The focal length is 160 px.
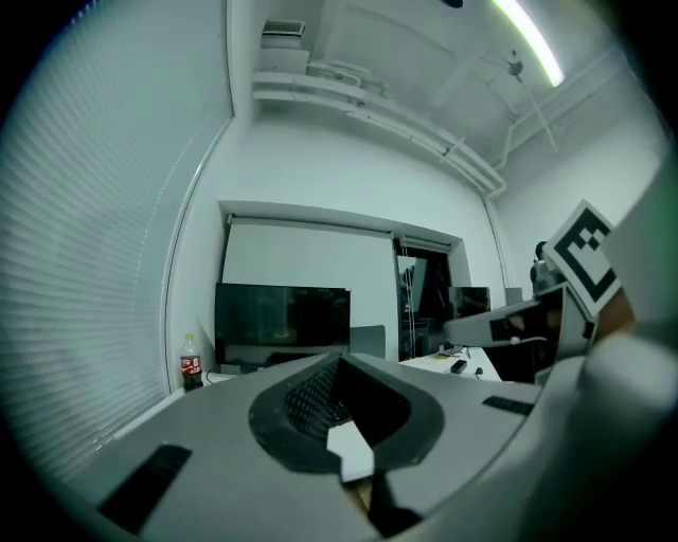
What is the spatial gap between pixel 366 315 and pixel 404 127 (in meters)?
1.91

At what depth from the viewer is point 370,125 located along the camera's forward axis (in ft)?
4.84

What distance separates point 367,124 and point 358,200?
122.8 cm

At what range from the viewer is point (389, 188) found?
1.30 meters

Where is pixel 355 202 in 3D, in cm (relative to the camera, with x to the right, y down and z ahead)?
(12.9, -52.2, 115.6)

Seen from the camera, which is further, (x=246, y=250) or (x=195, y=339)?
(x=246, y=250)

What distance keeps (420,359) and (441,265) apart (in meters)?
1.17

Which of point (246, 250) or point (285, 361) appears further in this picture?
point (246, 250)

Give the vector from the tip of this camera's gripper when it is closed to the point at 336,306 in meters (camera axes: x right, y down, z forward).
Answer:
(-0.018, 0.109, 0.614)

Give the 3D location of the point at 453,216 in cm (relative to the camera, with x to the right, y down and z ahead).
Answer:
(128.6, -61.2, 150.9)

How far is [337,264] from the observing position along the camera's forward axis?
1.16 m

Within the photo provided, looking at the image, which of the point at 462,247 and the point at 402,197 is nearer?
the point at 402,197

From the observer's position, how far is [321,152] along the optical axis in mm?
1218

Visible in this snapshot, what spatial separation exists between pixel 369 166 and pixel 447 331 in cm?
158.3

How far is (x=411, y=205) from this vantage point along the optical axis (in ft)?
4.35

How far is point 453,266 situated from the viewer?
155.1 cm

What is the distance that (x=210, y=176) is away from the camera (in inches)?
28.37

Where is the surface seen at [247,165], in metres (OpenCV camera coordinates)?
(-0.699, -0.814, 1.002)

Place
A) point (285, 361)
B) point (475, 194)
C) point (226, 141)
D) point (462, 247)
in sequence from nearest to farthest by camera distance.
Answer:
point (285, 361) < point (226, 141) < point (462, 247) < point (475, 194)

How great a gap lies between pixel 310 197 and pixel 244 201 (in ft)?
1.51

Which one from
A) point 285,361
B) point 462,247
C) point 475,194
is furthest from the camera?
point 475,194

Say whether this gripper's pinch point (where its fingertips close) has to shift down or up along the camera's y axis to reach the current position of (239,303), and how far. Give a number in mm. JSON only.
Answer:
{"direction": "down", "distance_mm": 87}

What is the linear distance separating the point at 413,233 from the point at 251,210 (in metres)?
1.38

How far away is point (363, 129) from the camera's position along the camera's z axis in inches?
59.12

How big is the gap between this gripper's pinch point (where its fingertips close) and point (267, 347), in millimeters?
670

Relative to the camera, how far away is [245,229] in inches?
41.17

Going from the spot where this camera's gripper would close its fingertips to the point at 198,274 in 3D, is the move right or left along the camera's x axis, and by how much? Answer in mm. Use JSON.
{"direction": "left", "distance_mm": 781}
